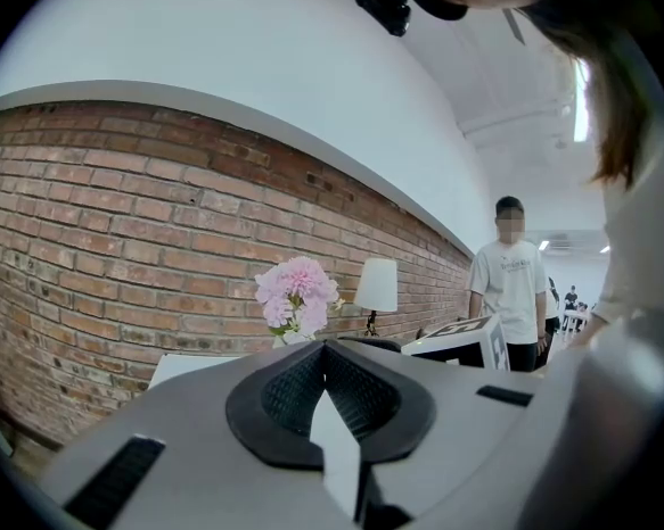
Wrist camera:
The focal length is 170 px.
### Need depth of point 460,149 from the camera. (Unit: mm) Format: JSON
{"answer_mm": 1236}

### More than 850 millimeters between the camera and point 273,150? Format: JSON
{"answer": false}

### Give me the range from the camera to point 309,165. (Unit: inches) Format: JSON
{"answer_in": 22.0}

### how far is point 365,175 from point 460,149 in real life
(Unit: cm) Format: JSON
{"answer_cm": 149.7}

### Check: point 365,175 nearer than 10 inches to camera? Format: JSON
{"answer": false}

